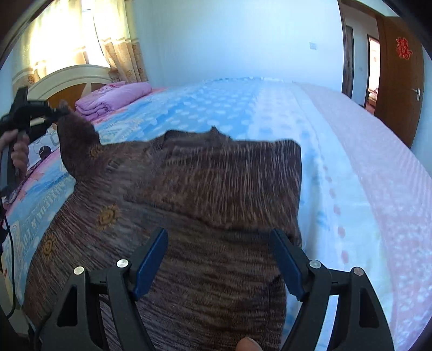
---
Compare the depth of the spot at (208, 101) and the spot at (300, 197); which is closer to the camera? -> The spot at (300, 197).
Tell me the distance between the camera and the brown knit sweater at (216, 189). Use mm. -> 193 millimetres.
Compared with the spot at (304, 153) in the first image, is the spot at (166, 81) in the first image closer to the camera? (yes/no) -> No.
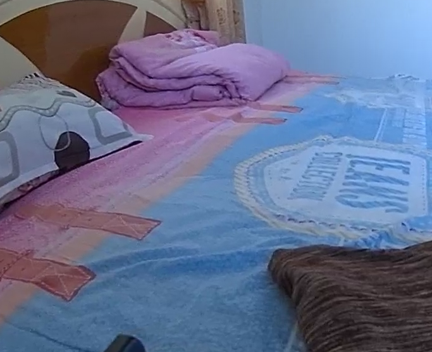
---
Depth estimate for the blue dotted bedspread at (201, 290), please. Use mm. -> 316 millimetres.
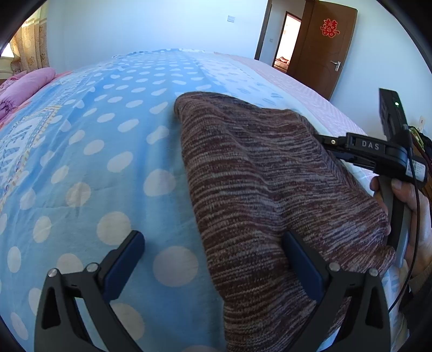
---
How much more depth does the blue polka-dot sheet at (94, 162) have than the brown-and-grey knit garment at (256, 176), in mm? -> 31 millimetres.
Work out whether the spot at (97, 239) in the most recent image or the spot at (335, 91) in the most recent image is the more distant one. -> The spot at (335, 91) in the most recent image.
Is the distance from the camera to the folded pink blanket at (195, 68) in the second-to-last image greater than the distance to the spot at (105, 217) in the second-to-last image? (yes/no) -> Yes.
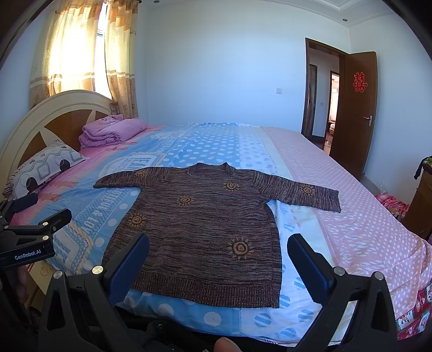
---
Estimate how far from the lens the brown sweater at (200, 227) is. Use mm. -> 346 millimetres.
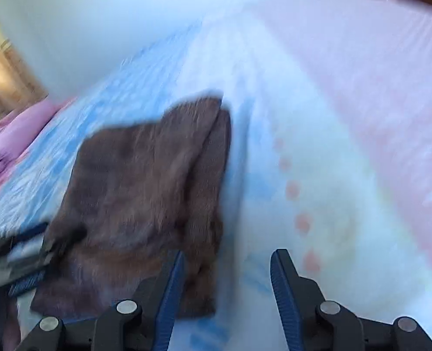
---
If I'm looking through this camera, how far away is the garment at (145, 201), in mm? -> 229 millimetres.
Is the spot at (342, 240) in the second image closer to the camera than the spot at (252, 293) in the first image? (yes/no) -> No.
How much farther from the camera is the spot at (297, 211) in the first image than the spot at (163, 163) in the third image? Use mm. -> 26 millimetres.
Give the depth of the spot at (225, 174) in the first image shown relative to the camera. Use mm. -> 210 millimetres.
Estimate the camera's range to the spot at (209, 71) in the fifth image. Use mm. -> 466 millimetres.
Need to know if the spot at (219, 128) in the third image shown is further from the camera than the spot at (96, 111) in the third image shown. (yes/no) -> No.
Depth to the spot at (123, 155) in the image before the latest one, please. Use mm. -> 760 millimetres.
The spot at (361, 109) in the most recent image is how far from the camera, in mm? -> 222 millimetres.
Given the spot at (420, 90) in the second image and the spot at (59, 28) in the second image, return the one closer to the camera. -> The spot at (59, 28) in the second image.
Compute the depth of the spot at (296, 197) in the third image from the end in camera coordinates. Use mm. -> 118 millimetres.
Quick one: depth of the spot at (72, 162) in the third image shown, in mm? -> 132 millimetres.
